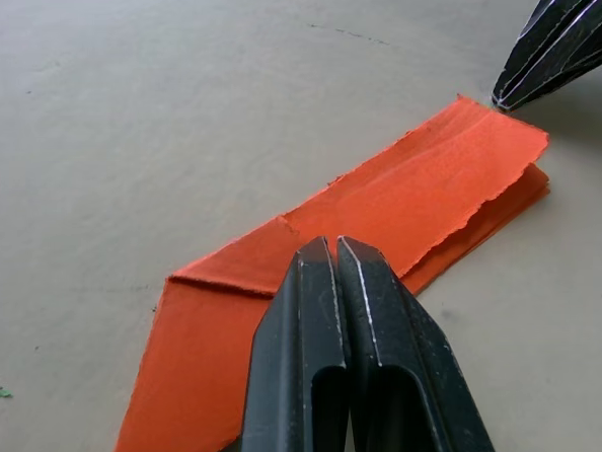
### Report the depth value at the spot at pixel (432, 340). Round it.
7 centimeters from the camera.

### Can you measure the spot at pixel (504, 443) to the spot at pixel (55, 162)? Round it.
Around 14 centimeters, point to point.

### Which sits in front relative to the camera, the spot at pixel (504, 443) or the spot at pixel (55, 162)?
The spot at pixel (504, 443), I think.

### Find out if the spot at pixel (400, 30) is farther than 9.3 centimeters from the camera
yes

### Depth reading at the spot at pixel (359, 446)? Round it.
It's roughly 6 centimeters from the lens.

